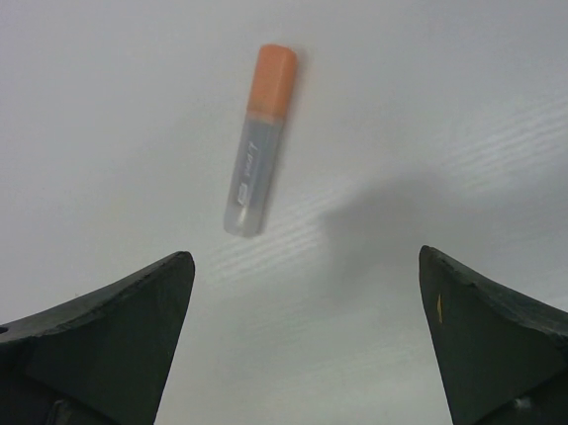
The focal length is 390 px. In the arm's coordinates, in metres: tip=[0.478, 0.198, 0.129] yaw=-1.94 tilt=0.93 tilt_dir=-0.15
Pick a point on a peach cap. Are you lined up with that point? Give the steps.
Peach cap: at (273, 77)
Where the gripper would land if it went straight down: (354, 242)
Gap right in the picture: about -0.043 m
Gap up in the picture: about 0.099 m
Picture right, in the arm's axes = (cos(yaw), sin(yaw)) = (cos(-1.94), sin(-1.94)) = (-0.361, -0.933)
Picture up, in the arm's axes = (-sin(yaw), cos(yaw)) = (0.933, -0.361)
Move = gap right * picture right + gap up * picture up = -0.043 * (-0.361, -0.933) + 0.099 * (0.933, -0.361) = (0.108, 0.004) m
Goal = tip + move = (0.478, 0.198) + (0.108, 0.004) = (0.586, 0.202) m
Length of the move = sqrt(0.108^2 + 0.004^2) = 0.108 m
Lined up (within 0.02 m)? 0.108 >= 0.02, so no
